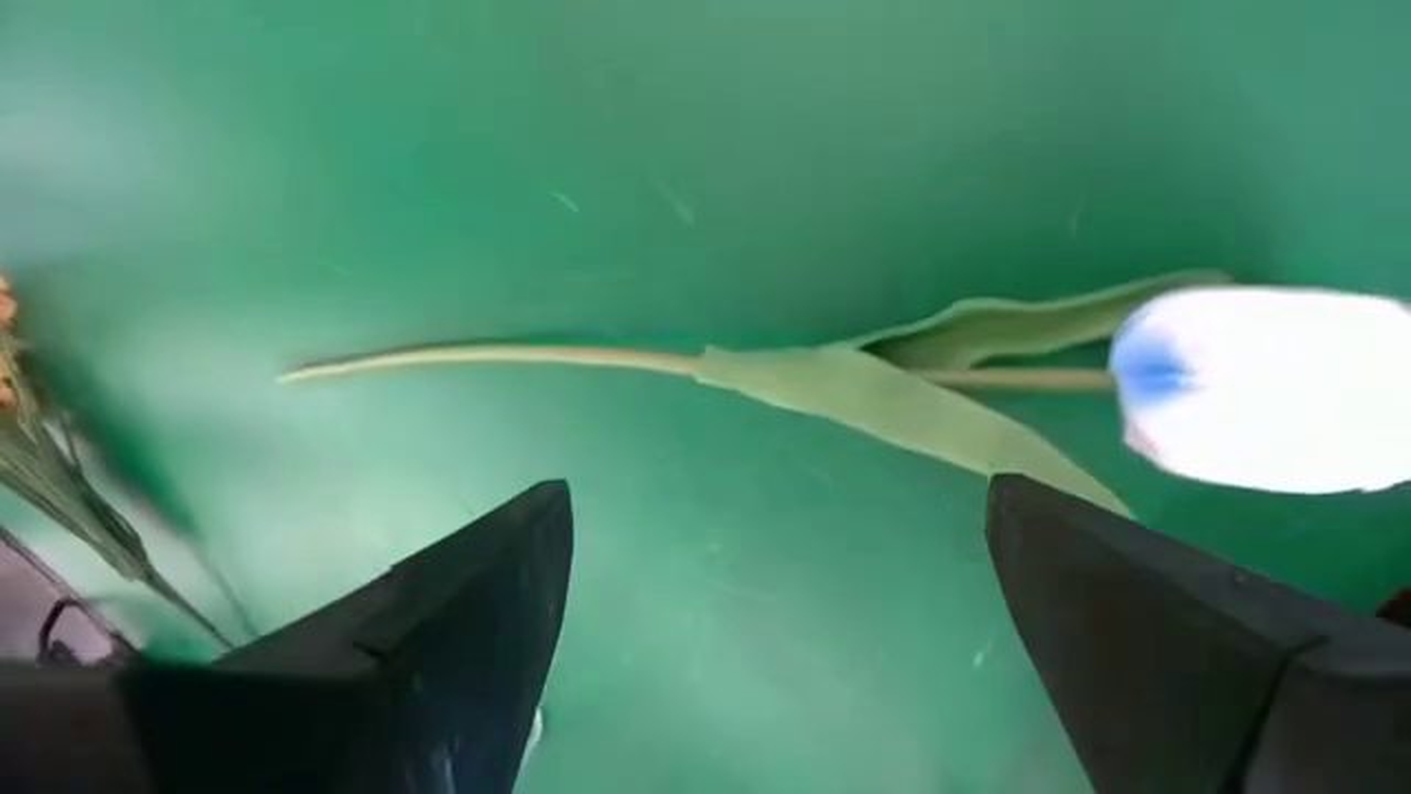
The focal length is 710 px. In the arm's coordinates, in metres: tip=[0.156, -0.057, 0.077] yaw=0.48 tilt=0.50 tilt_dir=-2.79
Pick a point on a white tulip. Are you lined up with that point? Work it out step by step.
White tulip: pixel (1275, 387)
Where the gripper would land: (897, 386)
Error right in the picture ~ 0.067 m
Error up in the picture ~ 0.016 m
Picture right, in the arm's axes = (cos(yaw), sin(yaw)) = (cos(0.48), sin(0.48)) = (0.887, 0.462)
Picture up, in the arm's axes = (-sin(yaw), cos(yaw)) = (-0.462, 0.887)
Move = error right * picture right + error up * picture up = 0.067 * (0.887, 0.462) + 0.016 * (-0.462, 0.887) = (0.052, 0.045) m
New position = tip + move = (0.156, -0.057) + (0.052, 0.045) = (0.208, -0.012) m
Length of the move = sqrt(0.052**2 + 0.045**2) = 0.069 m
Lined up (within 0.02 m)? 0.069 >= 0.02, so no
